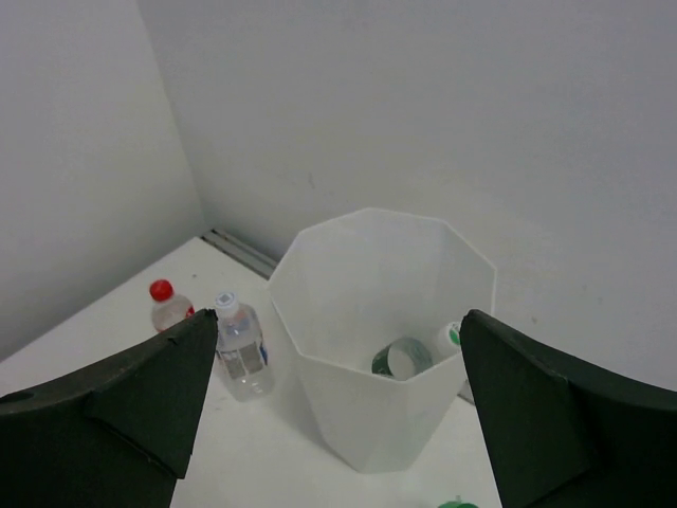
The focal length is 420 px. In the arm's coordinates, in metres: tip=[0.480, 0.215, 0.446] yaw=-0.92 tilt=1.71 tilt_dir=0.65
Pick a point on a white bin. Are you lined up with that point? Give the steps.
White bin: pixel (370, 277)
Going straight down, the gripper lands: below the picture
Offset right in the picture ~ 0.030 m
Offset up in the picture ~ 0.282 m
Picture right, in the arm's axes = (cos(yaw), sin(yaw)) = (cos(-0.92), sin(-0.92)) = (0.606, -0.796)
Picture up, in the arm's axes = (-sin(yaw), cos(yaw)) = (0.796, 0.606)
Move = offset right * picture right + offset up * picture up = 0.030 * (0.606, -0.796) + 0.282 * (0.796, 0.606) = (0.243, 0.147) m
Target = tip + move = (0.480, 0.215) + (0.243, 0.147) = (0.723, 0.362) m
Length of the move = sqrt(0.243**2 + 0.147**2) = 0.284 m
Lined up (within 0.02 m)? 0.284 >= 0.02, so no
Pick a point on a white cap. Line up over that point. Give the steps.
White cap: pixel (226, 304)
Going straight down, the gripper lands: below the picture
Offset right in the picture ~ -0.145 m
Offset up in the picture ~ 0.246 m
Picture right, in the arm's axes = (cos(yaw), sin(yaw)) = (cos(-0.92), sin(-0.92)) = (0.606, -0.796)
Picture up, in the arm's axes = (-sin(yaw), cos(yaw)) = (0.796, 0.606)
Move = offset right * picture right + offset up * picture up = -0.145 * (0.606, -0.796) + 0.246 * (0.796, 0.606) = (0.108, 0.264) m
Target = tip + move = (0.480, 0.215) + (0.108, 0.264) = (0.588, 0.479) m
Length of the move = sqrt(0.108**2 + 0.264**2) = 0.285 m
Lined up before the move (within 0.02 m)? 0.285 >= 0.02, so no
